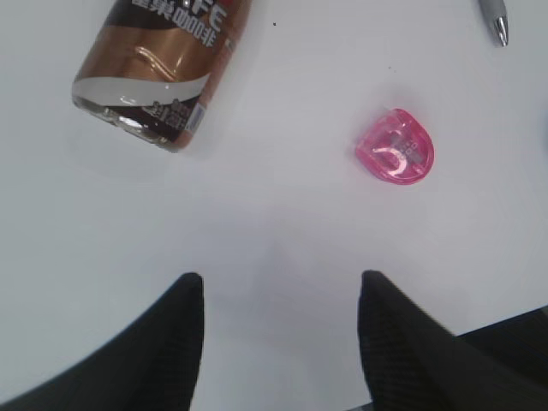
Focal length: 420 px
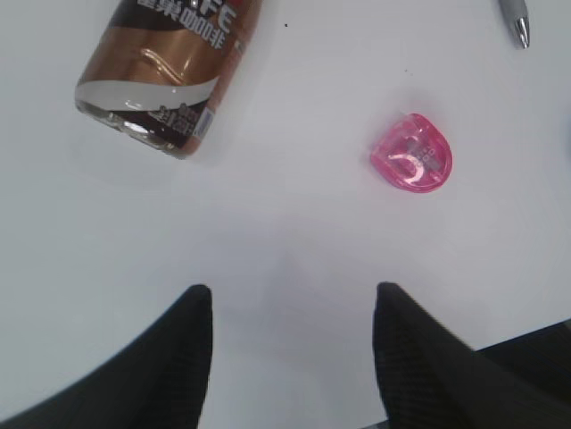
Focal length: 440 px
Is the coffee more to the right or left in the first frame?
left

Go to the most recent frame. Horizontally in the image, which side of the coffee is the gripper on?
right

